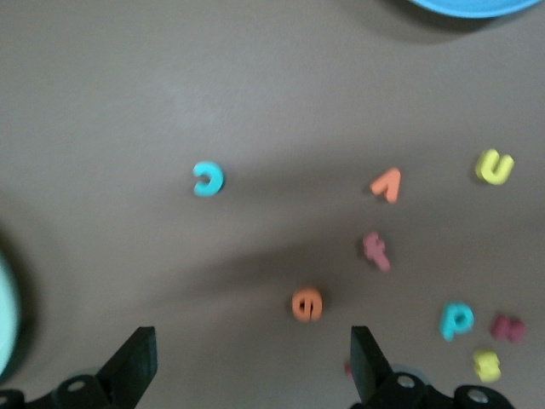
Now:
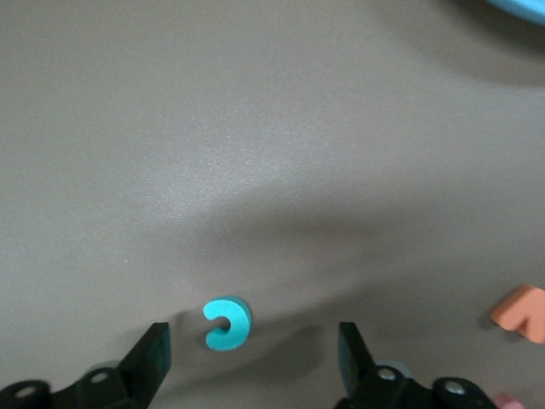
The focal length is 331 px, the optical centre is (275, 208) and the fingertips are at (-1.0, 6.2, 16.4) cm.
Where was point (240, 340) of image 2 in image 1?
[215, 190]
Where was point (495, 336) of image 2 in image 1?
[370, 198]
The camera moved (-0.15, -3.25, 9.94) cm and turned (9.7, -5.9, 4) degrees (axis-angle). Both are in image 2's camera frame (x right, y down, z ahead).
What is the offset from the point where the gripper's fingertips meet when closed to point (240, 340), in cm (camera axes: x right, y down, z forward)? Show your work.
Match in image 1: (215, 190)
Lens distortion: small
With the camera's turn undone = (215, 190) rotated by (-9.7, 5.9, -4) degrees = (250, 249)
Disparity in y = 249 - 340 = -91 px
Pixels from centre = 249 - 208 = 41 px
Depth = (focal length * move down - pixels from centre * move ahead) / disparity = (331 * (-3.25) - 41 * 9.94) / (-91) = (-1075.75 - 407.54) / (-91) = -1483.29 / (-91) = 16.3 cm
Right of the camera = (x - centre x) * depth / focal length = (240 - 275) * 16.3 / 331 = -1.7 cm
Down from the camera = (y - centre y) * depth / focal length = (340 - 208) * 16.3 / 331 = 6.5 cm
Offset = (right, down, depth) - fingertips = (-1.7, 6.5, 16.3) - (-1.0, 6.2, 16.4) = (-0.7, 0.3, -0.1) cm
Between the fingers? yes
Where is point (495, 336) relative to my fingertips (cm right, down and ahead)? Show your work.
Match in image 1: (370, 198)
Lens distortion: small
With the camera's turn undone = (370, 198) rotated by (-9.7, 5.9, -4) degrees = (410, 247)
Disparity in y = 247 - 336 = -89 px
Pixels from centre = 247 - 208 = 39 px
Depth = (focal length * move down - pixels from centre * move ahead) / disparity = (331 * (-3.25) - 39 * 9.94) / (-89) = (-1075.75 - 387.66) / (-89) = -1463.41 / (-89) = 16.4 cm
Right of the camera ~ 11.0 cm
Down from the camera ~ 6.5 cm
Offset = (right, down, depth) - fingertips = (11.0, 6.5, 16.4) - (-1.0, 6.2, 16.4) = (12.0, 0.3, 0.0) cm
Between the fingers? no
